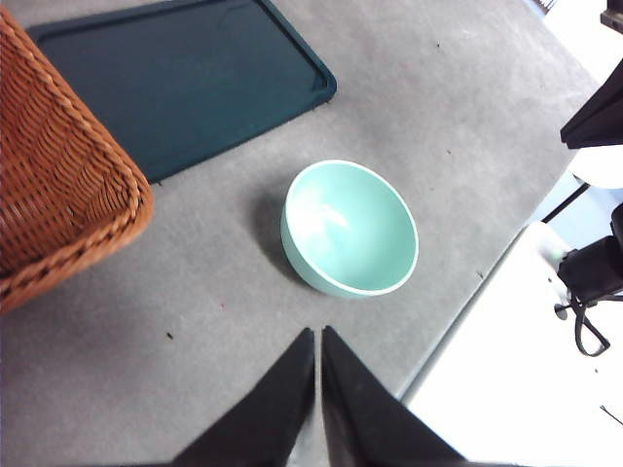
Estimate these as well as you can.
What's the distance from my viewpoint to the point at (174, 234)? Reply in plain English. Around 34.4 cm.
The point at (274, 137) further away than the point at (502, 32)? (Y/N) N.
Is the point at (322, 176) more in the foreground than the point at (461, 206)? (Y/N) Y.
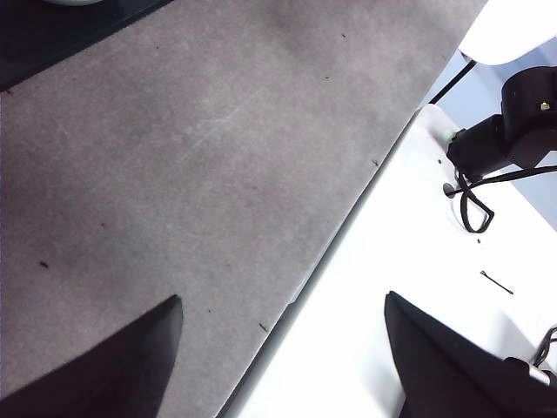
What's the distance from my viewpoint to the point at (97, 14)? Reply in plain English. Around 31.7 cm.
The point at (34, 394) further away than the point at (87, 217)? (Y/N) N.
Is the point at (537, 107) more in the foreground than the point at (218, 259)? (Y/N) N.
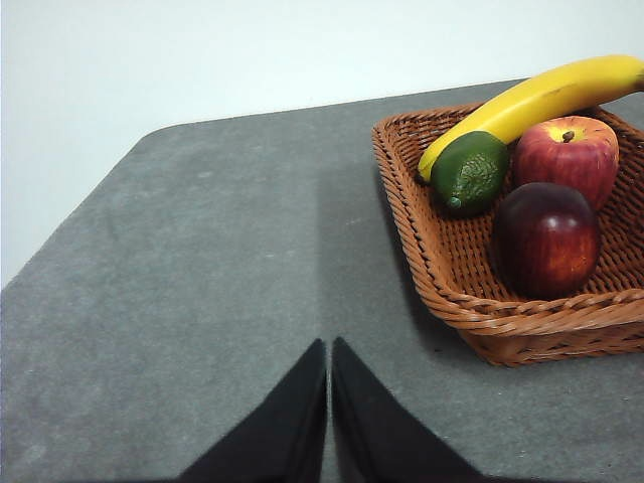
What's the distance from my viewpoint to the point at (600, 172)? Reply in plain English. Around 30.5 cm.
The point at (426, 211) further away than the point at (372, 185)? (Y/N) N.
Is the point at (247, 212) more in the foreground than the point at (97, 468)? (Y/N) N.
